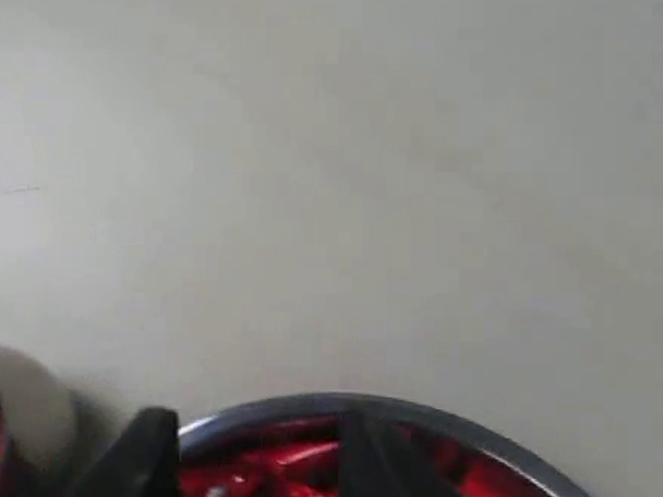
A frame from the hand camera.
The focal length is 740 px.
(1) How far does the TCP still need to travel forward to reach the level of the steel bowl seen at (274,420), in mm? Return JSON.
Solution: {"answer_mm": 115}
